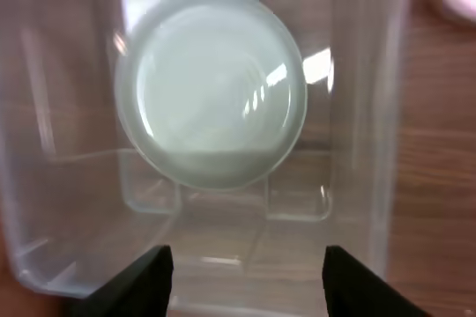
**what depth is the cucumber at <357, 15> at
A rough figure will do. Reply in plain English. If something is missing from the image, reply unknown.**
unknown

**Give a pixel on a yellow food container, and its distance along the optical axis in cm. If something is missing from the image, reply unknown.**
unknown

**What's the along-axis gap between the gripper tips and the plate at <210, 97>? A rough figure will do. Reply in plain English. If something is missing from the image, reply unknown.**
Something like 22 cm.

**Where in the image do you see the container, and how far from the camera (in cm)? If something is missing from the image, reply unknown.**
<377, 132>, 29 cm

